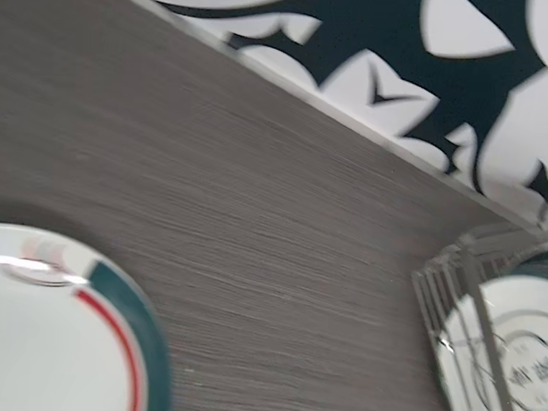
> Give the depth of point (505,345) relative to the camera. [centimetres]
46.4 centimetres from the camera.
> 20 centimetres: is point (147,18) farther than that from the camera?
Yes.
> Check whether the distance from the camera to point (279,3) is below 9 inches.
No.
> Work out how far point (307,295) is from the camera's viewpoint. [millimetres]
The depth is 462 millimetres.
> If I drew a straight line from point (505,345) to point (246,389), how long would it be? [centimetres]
It's about 26.9 centimetres.
